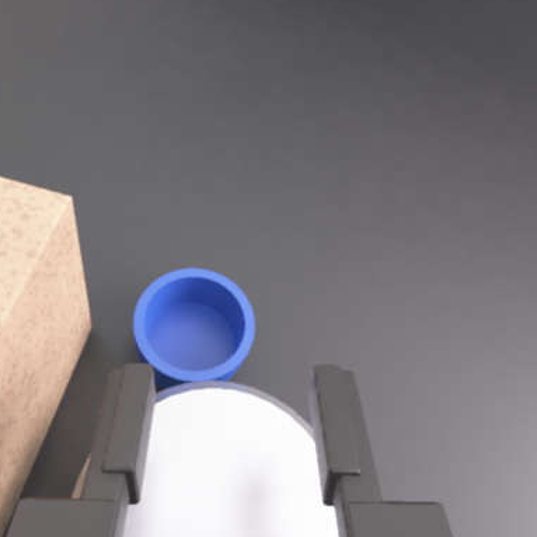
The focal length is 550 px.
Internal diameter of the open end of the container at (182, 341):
3.8cm
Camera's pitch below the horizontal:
58 deg
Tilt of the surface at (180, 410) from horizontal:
0 deg
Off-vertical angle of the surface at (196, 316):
90 deg
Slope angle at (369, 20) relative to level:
0 deg
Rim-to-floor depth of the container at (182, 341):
2.0cm
